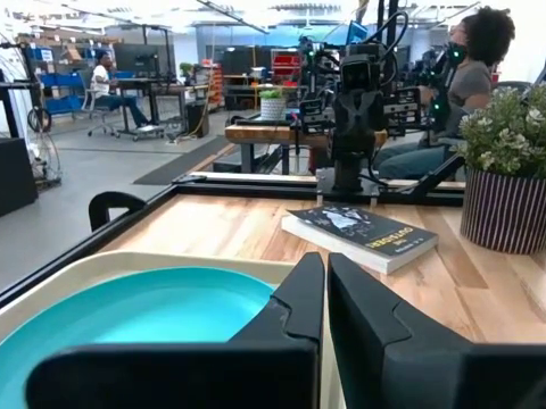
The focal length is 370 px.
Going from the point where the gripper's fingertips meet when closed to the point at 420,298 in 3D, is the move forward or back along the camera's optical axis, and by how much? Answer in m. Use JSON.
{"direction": "forward", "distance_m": 0.316}

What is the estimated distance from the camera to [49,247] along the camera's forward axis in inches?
96.79

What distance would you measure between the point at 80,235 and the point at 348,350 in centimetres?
288.0

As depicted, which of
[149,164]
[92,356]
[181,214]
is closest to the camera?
[92,356]

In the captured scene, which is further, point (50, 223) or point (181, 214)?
point (50, 223)

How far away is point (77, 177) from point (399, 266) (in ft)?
13.35

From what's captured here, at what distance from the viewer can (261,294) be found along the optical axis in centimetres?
41.6

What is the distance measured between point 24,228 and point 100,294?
111.22 inches

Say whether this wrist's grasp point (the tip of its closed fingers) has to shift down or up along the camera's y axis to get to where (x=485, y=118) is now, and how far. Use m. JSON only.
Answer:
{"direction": "up", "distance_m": 0.144}

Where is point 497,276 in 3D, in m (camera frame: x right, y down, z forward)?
(0.297, 0.095, 0.462)

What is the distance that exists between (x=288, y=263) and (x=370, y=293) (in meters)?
0.45

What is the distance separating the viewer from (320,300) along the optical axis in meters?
0.07

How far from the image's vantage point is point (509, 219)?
50.3 cm

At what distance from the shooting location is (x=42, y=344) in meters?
0.35

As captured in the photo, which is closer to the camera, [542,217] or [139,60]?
[542,217]

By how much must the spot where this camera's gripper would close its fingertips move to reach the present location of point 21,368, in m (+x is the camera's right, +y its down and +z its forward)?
(-0.227, 0.117, 0.210)

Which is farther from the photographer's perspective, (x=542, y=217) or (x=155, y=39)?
(x=155, y=39)

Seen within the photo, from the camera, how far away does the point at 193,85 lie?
538.7 centimetres

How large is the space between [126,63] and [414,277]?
18.852 ft

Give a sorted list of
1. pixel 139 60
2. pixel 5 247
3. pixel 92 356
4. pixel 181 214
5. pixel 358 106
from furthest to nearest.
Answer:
pixel 139 60 > pixel 5 247 > pixel 181 214 > pixel 358 106 > pixel 92 356

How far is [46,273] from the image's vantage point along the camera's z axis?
1.582 feet

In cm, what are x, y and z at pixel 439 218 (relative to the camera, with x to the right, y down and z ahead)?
(30.7, 2.6, 65.5)

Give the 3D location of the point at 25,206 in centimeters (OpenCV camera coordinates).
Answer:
(-203.6, 1.4, 316.9)

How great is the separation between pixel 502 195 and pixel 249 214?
0.42 meters

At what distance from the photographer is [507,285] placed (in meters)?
0.44

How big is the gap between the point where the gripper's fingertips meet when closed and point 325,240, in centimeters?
45.1

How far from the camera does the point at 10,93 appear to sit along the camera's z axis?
365.3 cm
